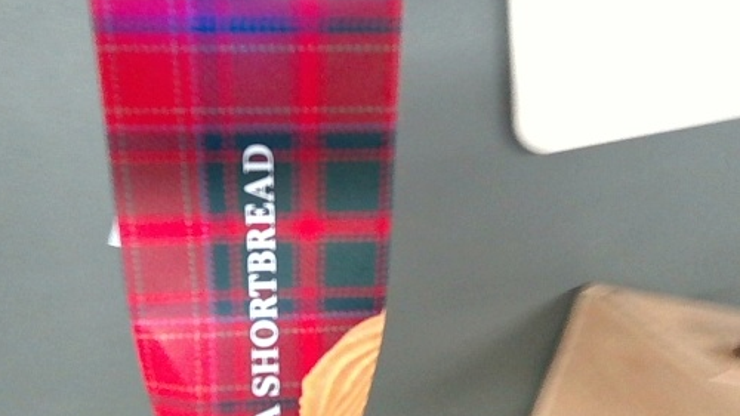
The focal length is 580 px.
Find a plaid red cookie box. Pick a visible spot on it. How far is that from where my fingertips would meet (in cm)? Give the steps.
Where the fingertips would meet: at (276, 407), depth ≈ 16.3 cm
Plaid red cookie box: at (247, 71), depth ≈ 7.1 cm
Forward = object depth - fingertip depth = 7.1 - 16.3 = -9.2 cm
Right of the fingertips ≈ 0.3 cm
Down from the fingertips ≈ -7.1 cm
Straight-line distance = sqrt(forward^2 + right^2 + down^2) = sqrt((-9.2)^2 + 0.3^2 + (-7.1)^2) = 11.6 cm
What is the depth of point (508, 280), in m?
0.576
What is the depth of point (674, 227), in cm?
57.8
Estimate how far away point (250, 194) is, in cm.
7.7
